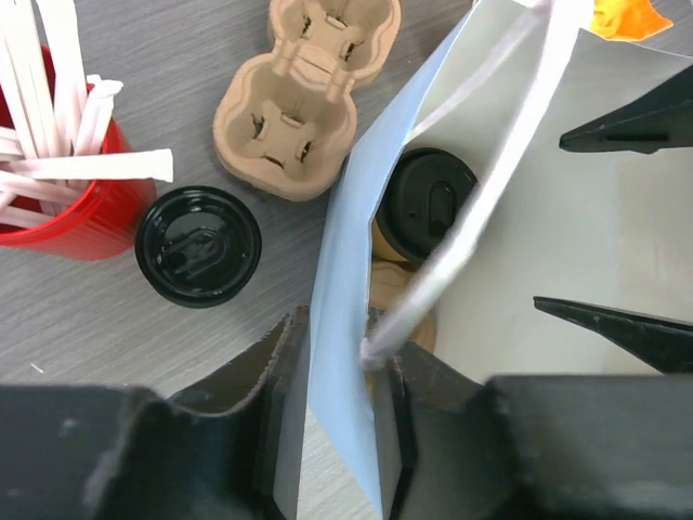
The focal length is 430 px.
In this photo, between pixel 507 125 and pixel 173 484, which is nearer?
pixel 173 484

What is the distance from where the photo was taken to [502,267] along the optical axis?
1.027 feet

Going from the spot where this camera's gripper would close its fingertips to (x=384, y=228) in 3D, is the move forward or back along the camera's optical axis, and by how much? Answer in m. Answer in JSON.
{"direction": "forward", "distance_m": 0.153}

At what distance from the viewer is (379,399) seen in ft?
0.34

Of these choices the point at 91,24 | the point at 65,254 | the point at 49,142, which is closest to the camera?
the point at 49,142

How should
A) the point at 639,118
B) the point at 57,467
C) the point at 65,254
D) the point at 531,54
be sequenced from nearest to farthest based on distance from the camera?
the point at 57,467, the point at 639,118, the point at 531,54, the point at 65,254

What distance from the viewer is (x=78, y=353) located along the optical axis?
0.34 metres

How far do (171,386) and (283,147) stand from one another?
0.23 m

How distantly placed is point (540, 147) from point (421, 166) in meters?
0.08

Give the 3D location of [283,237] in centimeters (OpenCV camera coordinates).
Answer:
(-6.0, -2.3, 39.5)

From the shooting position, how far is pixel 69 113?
0.23 metres

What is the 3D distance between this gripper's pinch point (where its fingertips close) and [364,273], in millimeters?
17

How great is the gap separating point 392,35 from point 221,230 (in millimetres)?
222

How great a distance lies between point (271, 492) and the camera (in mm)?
70

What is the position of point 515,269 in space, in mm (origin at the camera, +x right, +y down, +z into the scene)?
(119, 5, 300)

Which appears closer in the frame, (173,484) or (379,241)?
(173,484)

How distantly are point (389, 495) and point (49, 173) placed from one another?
256 millimetres

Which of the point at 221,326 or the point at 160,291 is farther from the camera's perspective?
the point at 221,326

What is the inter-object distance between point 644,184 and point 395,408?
0.21 metres

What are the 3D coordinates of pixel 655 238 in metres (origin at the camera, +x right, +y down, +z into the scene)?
(0.149, -0.011, 0.204)

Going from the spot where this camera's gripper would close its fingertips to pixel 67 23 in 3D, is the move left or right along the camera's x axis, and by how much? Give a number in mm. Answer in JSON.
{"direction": "left", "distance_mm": 120}

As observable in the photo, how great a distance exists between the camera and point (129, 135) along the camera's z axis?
36.5 cm

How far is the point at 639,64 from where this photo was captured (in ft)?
0.61

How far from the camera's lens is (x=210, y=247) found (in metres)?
0.33

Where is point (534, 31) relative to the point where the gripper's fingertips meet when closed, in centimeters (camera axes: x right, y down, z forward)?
(8.3, -11.7, 3.1)

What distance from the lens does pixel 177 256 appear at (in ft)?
1.04

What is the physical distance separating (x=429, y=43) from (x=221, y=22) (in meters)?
0.21
